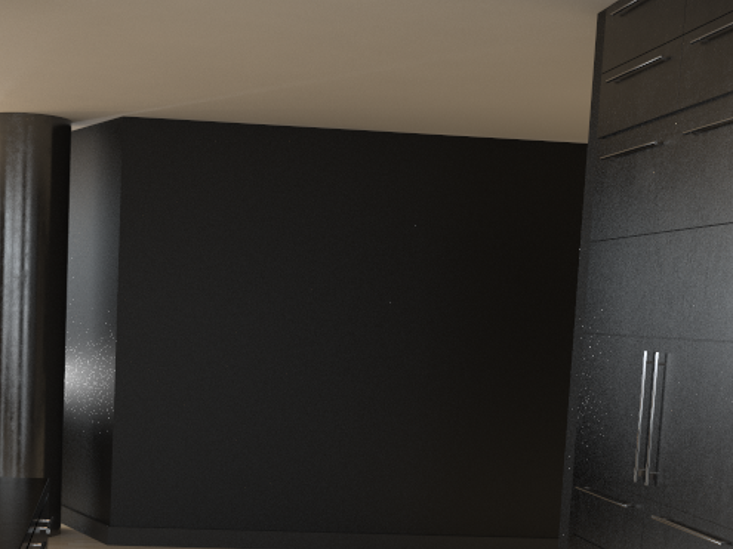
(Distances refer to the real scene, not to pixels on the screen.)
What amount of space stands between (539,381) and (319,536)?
179cm

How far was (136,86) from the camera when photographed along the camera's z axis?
23.8 feet

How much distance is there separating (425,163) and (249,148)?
1.14 meters

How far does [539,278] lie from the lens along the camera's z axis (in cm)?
880

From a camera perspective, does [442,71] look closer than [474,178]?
Yes

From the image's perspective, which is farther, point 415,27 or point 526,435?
point 526,435

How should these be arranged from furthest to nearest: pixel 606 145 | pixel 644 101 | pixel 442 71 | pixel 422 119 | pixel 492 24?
pixel 422 119 > pixel 442 71 > pixel 492 24 > pixel 606 145 > pixel 644 101

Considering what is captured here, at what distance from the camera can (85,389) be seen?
28.6 ft

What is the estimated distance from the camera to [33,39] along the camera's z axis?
19.9ft

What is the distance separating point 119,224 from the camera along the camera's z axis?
27.3 ft

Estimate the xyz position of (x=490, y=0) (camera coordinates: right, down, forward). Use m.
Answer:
(0.45, -1.00, 5.12)

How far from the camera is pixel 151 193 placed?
8.35m

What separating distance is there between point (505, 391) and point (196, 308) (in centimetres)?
212

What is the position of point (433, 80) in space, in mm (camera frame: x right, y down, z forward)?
(322, -952, 6805)

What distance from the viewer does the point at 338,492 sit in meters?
8.53

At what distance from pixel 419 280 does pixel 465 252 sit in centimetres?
35

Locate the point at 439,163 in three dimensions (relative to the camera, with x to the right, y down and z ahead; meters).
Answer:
(0.46, -0.70, 8.69)

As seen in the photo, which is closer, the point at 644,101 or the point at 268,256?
the point at 644,101

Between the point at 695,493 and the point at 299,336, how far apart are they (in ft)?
15.5

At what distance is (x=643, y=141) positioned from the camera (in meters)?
4.65

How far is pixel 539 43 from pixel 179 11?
5.07 feet

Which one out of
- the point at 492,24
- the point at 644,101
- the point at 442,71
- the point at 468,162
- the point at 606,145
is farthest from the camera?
the point at 468,162

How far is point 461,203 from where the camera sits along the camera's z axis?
872 cm
